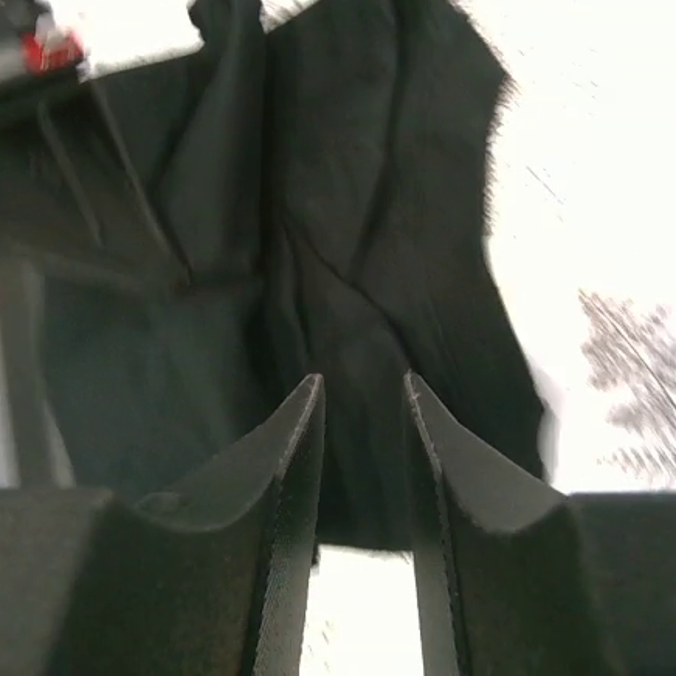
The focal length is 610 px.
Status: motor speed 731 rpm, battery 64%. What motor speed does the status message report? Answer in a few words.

731 rpm

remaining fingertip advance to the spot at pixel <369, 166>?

5.1 in

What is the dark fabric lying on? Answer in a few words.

A white patterned surface

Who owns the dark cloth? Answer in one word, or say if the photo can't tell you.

Unknown

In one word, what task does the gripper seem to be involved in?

Folding

